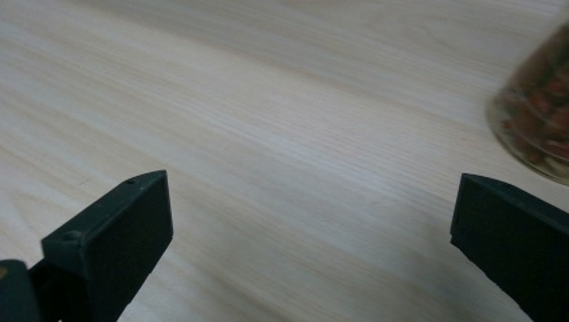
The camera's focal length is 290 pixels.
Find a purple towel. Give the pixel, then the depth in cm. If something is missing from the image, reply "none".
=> none
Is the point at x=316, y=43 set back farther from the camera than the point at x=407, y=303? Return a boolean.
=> true
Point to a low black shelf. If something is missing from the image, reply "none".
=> none
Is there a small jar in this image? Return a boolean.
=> true
